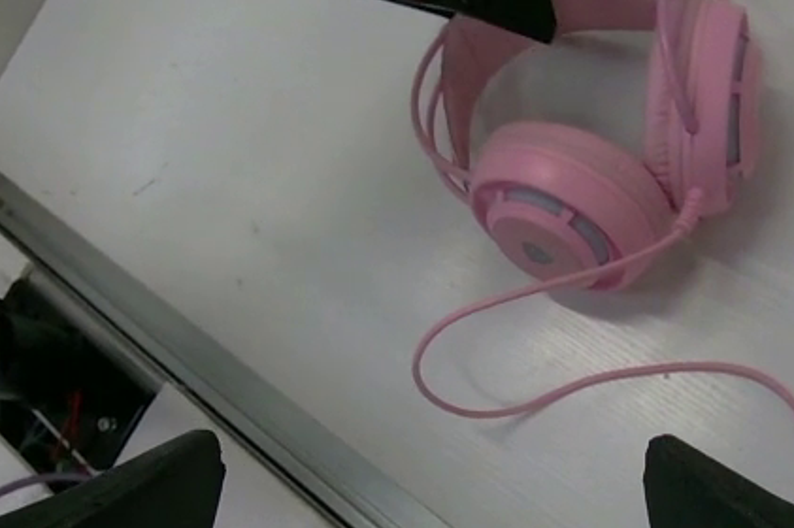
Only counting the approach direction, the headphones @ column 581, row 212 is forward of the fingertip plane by 18.7 centimeters.
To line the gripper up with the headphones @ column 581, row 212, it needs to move 6.1 centimeters right.
